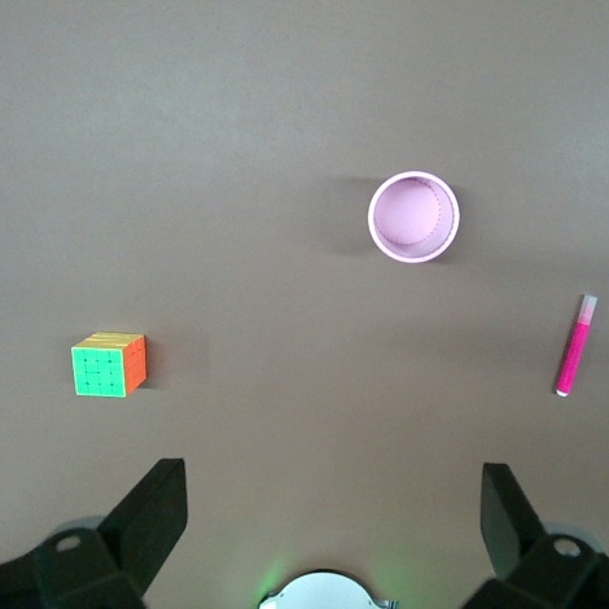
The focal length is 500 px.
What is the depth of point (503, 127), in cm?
56.8
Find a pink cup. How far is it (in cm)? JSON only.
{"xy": [415, 210], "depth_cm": 58.6}
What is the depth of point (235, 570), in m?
0.71
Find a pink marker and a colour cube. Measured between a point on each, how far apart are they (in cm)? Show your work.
Pink marker: pixel (587, 307), depth ≈ 61.2 cm
Colour cube: pixel (109, 362), depth ≈ 57.5 cm
Difference across the image ≈ 57.0 cm
Depth difference = 61.2 - 57.5 = 3.7 cm
Total distance = √(difference across the image² + depth difference²) = √(57.0² + 3.7²) = 57.1 cm
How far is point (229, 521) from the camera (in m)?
0.69
